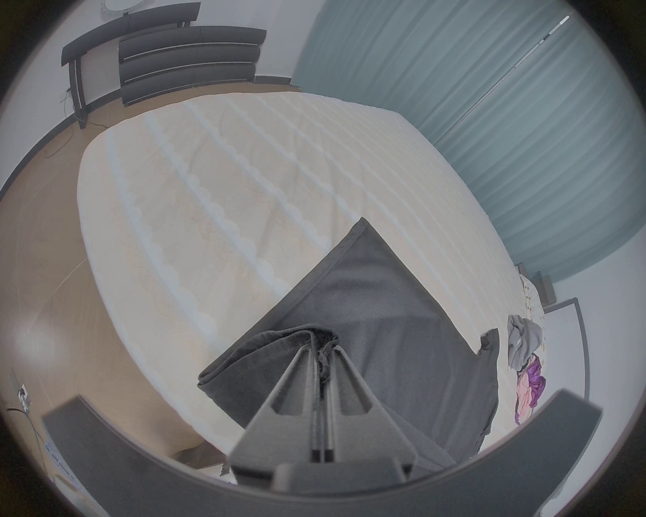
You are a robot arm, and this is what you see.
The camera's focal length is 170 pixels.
- Find the depth of the point at column 186, row 128. Measure in meters. Digits only.
= 0.191
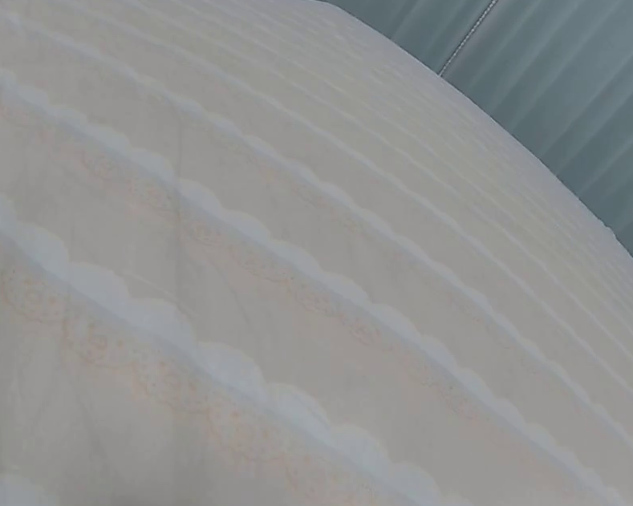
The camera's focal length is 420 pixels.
- Find the depth of the point at column 480, row 66. Measure in meters. Digits only.
= 1.240
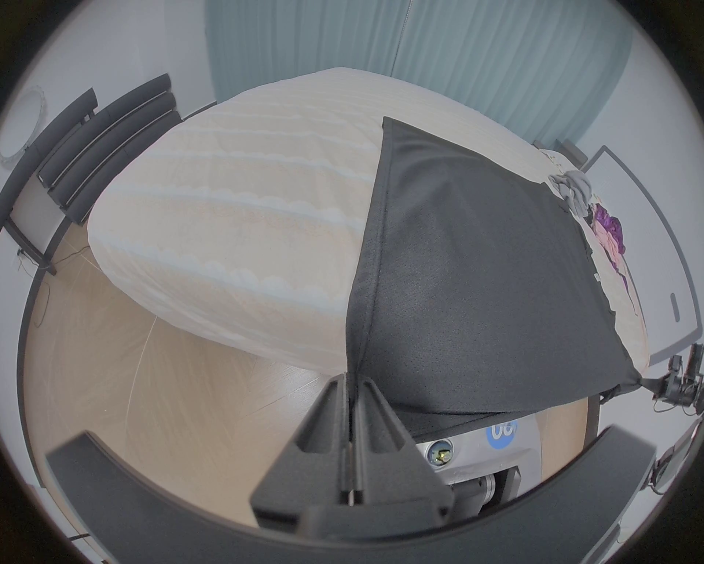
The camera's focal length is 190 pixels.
- Find the depth of the point at column 208, row 251. Measure in meters. Digits only.
= 0.139
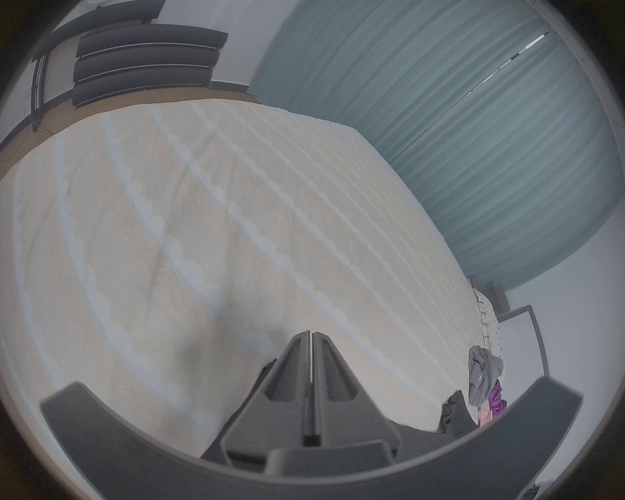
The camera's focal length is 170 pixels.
- Find the depth of the point at column 452, row 225. Measure in meters. Digits only.
= 1.141
